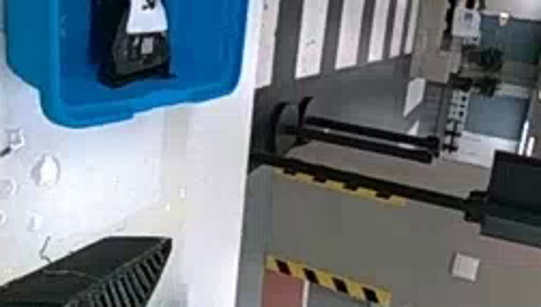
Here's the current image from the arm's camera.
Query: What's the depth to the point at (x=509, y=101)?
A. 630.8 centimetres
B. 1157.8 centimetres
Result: B
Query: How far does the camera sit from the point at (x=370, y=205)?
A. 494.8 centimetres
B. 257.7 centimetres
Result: B
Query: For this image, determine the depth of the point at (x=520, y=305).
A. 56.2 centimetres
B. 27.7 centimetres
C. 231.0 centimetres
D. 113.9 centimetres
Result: C
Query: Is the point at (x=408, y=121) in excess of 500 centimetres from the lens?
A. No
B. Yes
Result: B
